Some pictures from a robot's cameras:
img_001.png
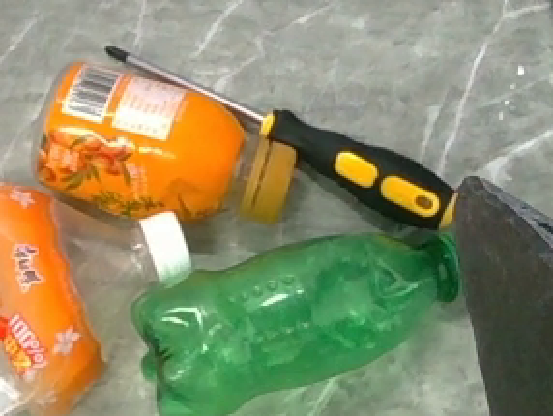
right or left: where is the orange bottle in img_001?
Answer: Left.
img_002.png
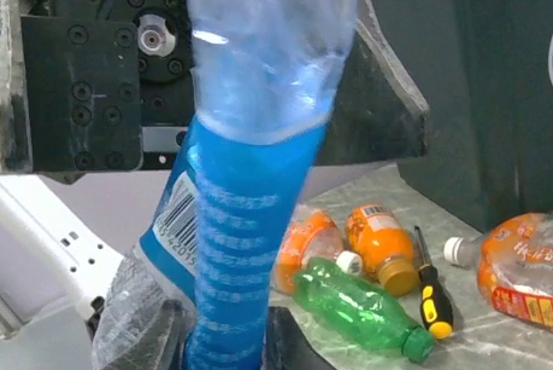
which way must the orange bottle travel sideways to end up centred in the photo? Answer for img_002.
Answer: Left.
